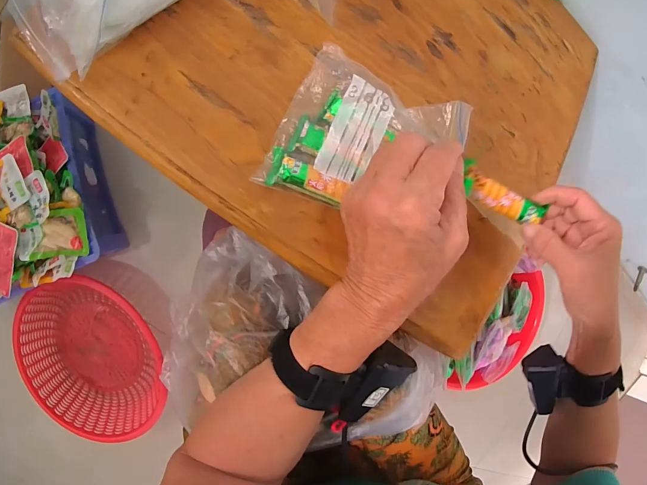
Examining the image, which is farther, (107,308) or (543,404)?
(107,308)

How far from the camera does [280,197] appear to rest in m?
0.299

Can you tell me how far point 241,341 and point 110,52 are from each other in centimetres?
27.6

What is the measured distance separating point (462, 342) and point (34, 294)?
774 mm

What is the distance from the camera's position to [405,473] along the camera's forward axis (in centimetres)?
34.7

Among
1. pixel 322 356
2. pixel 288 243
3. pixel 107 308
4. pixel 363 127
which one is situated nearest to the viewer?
pixel 322 356

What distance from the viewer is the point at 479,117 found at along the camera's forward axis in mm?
332

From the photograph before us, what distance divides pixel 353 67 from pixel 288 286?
192mm

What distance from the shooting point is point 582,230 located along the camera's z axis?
259mm

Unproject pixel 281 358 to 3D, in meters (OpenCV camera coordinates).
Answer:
(-0.031, 0.083, 0.257)

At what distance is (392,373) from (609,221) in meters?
0.212

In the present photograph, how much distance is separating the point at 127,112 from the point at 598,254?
403 mm

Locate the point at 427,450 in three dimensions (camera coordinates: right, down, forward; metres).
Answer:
(0.107, 0.230, 0.345)

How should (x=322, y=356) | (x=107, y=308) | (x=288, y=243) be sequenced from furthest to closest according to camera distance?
(x=107, y=308), (x=288, y=243), (x=322, y=356)

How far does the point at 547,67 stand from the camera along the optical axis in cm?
35.3

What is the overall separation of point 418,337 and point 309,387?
149 millimetres

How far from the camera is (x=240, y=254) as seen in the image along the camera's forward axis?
358mm

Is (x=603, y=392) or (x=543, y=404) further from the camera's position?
(x=543, y=404)

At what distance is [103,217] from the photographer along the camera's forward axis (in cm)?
64.0

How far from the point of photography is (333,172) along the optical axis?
28.2 cm

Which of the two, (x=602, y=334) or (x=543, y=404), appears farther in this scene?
(x=543, y=404)

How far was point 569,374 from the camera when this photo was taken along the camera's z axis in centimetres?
27.8

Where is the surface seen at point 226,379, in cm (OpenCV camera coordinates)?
(-8.2, 11.4, 28.7)
